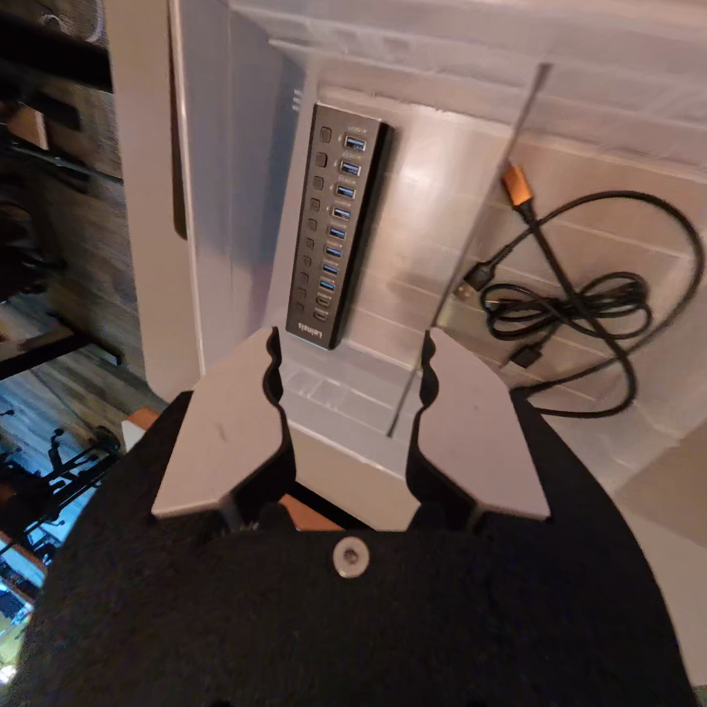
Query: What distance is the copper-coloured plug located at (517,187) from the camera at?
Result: 17.7 centimetres
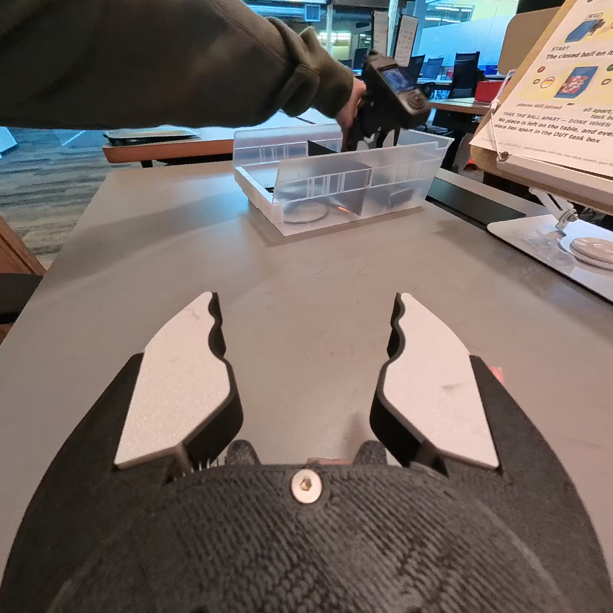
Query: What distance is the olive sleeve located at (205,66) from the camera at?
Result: 26.7 centimetres
